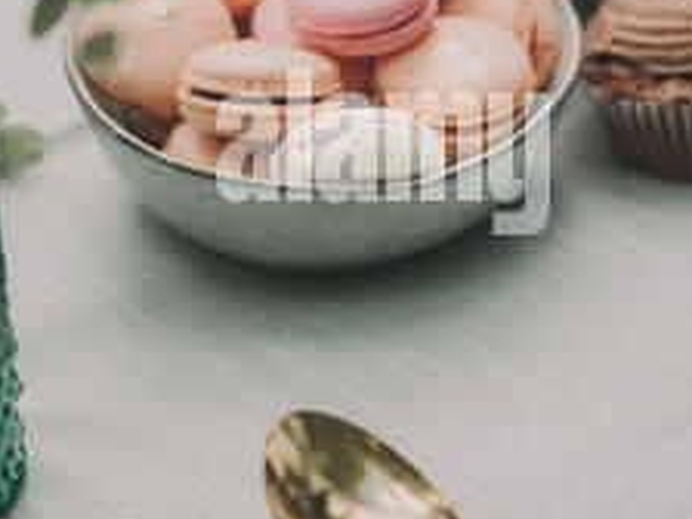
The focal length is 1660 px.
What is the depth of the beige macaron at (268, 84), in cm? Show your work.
Opposite edges: (177, 88), (339, 92)
Real size ~ 5.8 cm
Size in the image = sqrt((339 - 177)**2 + (92 - 88)**2) = 162 px
Distance = focal length * real size / size in the image = 1660 * 5.8 / 162 = 59.4 cm
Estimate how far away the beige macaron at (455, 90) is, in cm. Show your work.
Opposite edges: (420, 121), (510, 32)
Real size ~ 4.6 cm
Size in the image = sqrt((510 - 420)**2 + (121 - 32)**2) = 127 px
Distance = focal length * real size / size in the image = 1660 * 4.6 / 127 = 60.1 cm
